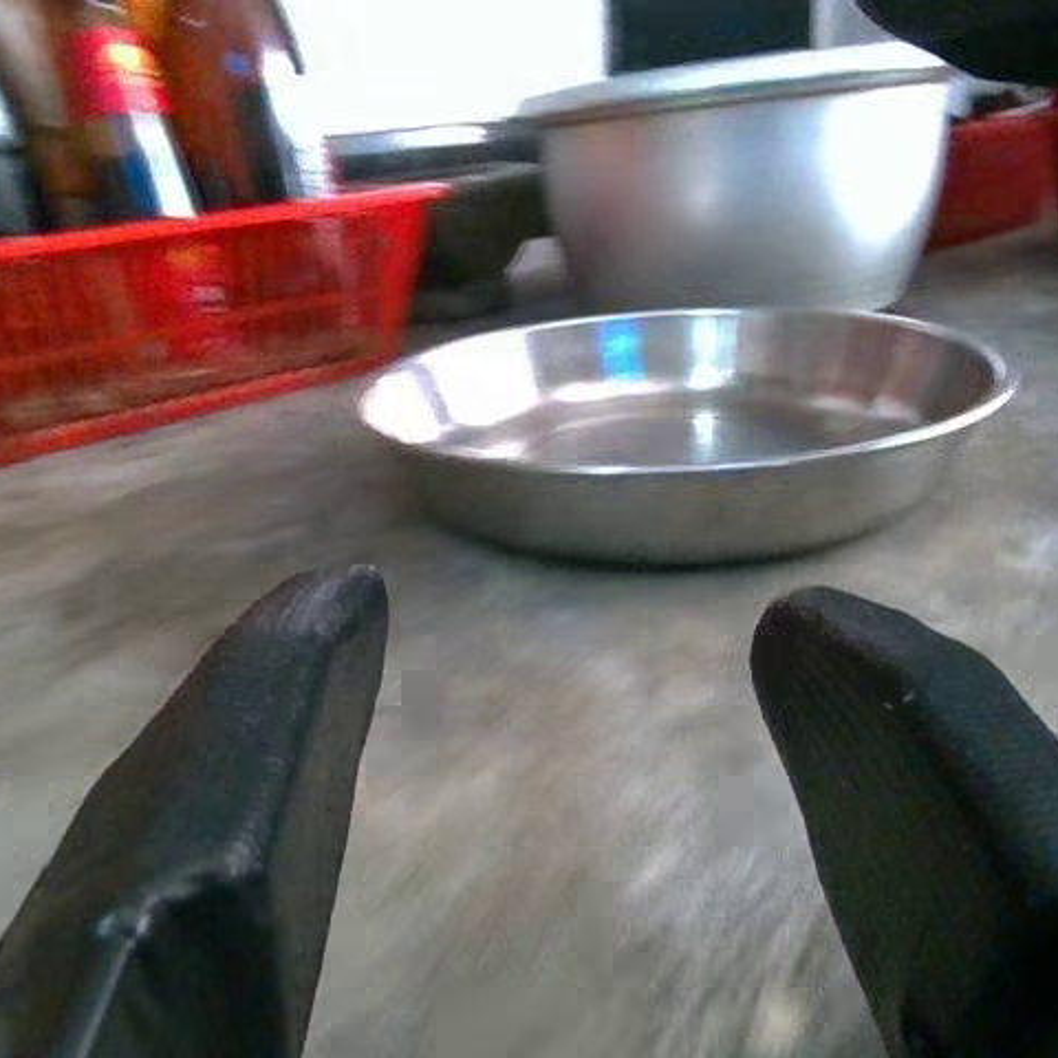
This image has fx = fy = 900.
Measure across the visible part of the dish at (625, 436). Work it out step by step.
Real size ≈ 14.4 cm
Opposite edges: (380, 436), (966, 436)
Apparent size = 966 − 380 = 586 px
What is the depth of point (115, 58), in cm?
36.7
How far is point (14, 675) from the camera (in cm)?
20.7
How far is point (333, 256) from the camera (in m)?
0.406
